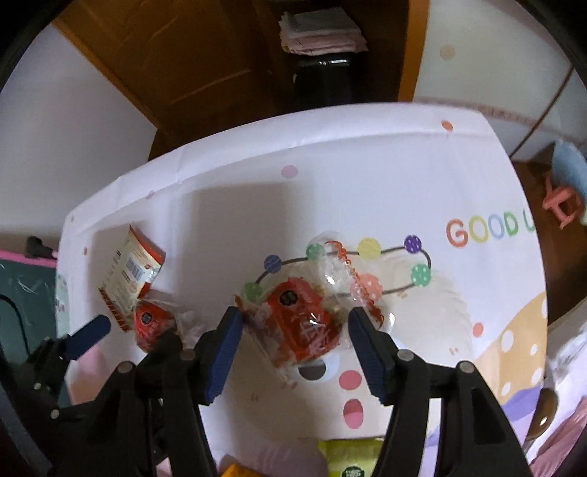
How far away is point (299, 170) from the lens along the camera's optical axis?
16.1 centimetres

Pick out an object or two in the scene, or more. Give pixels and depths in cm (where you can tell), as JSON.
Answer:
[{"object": "green snack pack", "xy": [349, 455]}, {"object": "packet", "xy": [132, 272], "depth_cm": 16.2}]

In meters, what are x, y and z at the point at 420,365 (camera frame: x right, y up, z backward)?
(0.047, -0.042, -0.066)

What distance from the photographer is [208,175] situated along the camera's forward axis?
6.98 inches

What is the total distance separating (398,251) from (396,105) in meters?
0.139

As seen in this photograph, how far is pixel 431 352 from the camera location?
11.6cm

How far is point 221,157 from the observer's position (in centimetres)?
17.9

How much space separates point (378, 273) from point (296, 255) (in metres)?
0.054

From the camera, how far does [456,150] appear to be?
0.459 feet

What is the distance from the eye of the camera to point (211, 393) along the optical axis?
0.065 m

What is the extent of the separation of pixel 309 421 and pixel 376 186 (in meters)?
0.171

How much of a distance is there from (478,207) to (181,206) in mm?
247

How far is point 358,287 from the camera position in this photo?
13.5 cm

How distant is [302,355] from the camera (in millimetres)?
106

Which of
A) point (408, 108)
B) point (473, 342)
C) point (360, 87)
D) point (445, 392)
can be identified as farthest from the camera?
point (360, 87)

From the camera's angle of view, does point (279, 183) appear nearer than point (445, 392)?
No

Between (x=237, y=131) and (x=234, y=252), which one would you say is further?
(x=237, y=131)

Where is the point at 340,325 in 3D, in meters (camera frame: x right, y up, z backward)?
(0.026, -0.041, -0.120)
